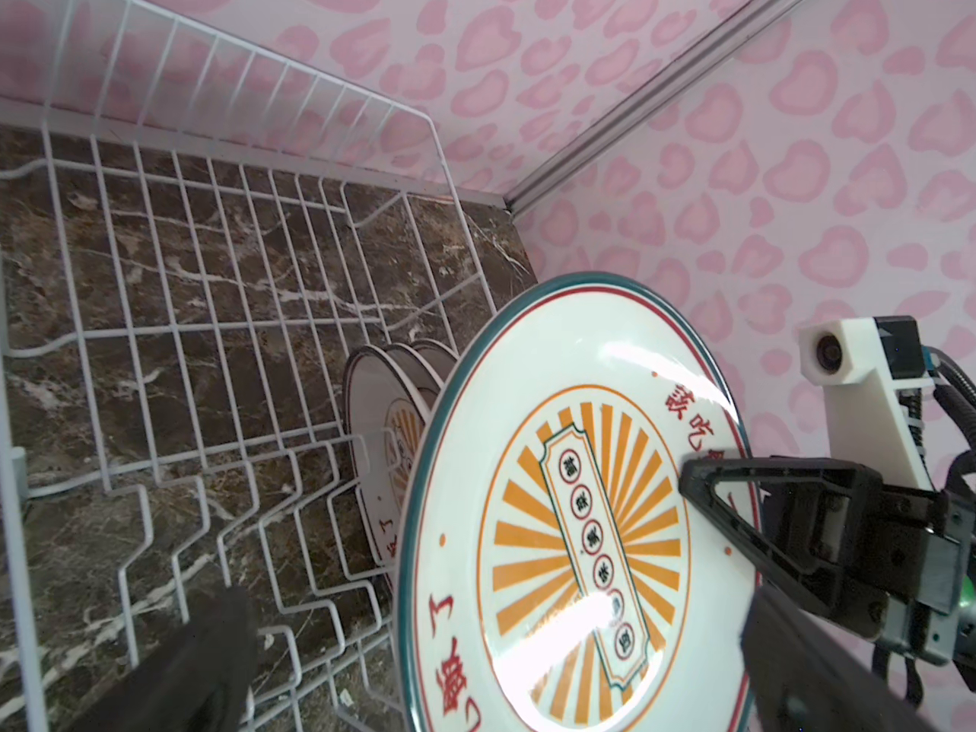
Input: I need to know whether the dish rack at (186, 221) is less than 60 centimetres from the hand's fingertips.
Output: yes
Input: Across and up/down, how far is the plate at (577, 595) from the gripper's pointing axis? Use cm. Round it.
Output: 3 centimetres to the right, 9 centimetres down
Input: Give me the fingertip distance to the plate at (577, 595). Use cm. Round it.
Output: about 12 centimetres
